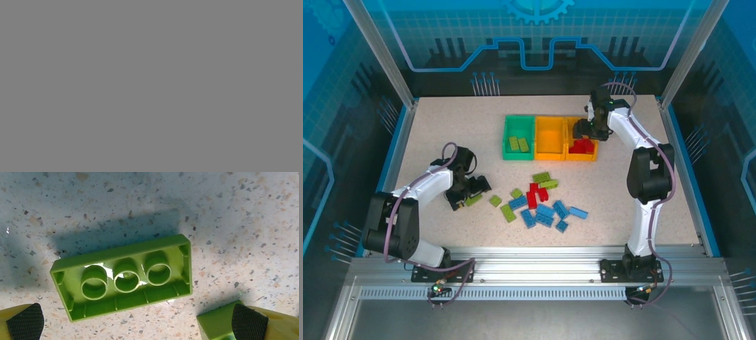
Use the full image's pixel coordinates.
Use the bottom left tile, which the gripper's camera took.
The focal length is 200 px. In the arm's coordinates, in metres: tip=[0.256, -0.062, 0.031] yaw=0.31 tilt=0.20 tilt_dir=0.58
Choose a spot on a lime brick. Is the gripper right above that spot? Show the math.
Lime brick: at (122, 278)
Spot straight below the gripper: (133, 301)
Gap right in the image ≈ -0.005 m
Gap up in the image ≈ 0.010 m
Image right, in the arm's axes = (cos(yaw), sin(yaw)) = (cos(0.31), sin(0.31)) = (0.952, 0.305)
Image up, in the arm's axes = (-sin(yaw), cos(yaw)) = (-0.305, 0.952)
Move = gap right * image right + gap up * image up = -0.005 * (0.952, 0.305) + 0.010 * (-0.305, 0.952) = (-0.008, 0.008) m
New position = tip + move = (0.256, -0.062) + (-0.008, 0.008) = (0.248, -0.054) m
Length of the move = sqrt((-0.008)^2 + 0.008^2) = 0.011 m
Lined up (within 0.02 m)? 0.011 < 0.02, so yes
